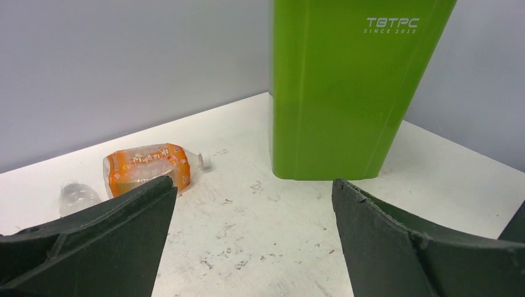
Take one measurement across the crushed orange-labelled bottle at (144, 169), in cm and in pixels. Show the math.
True size ≈ 20.0 cm
Opposite edges: (103, 174), (210, 163)
Size in pixels = √((210 - 103)² + (174 - 163)²) = 108 px
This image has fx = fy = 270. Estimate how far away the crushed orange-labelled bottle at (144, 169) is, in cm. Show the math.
Distance = focal length · true size / size in pixels = 270 · 20.0 / 108 = 50.0 cm
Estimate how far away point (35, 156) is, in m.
0.59
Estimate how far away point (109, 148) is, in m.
0.65
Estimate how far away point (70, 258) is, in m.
0.07
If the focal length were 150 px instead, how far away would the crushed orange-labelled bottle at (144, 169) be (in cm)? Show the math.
Distance = focal length · true size / size in pixels = 150 · 20.0 / 108 = 27.8 cm
